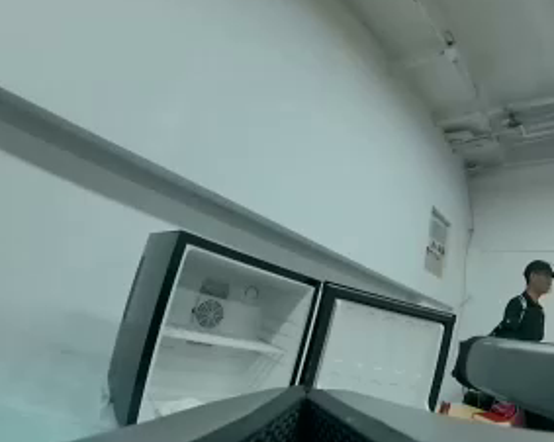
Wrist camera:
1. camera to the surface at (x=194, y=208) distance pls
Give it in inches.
50.5 inches
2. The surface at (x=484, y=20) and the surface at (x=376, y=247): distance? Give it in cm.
185.4 centimeters
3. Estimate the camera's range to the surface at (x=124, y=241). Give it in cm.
110.4 centimeters
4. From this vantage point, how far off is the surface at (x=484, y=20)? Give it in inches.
63.0 inches
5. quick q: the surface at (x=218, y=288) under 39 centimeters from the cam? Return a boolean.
False
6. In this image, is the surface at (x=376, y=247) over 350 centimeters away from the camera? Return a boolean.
False
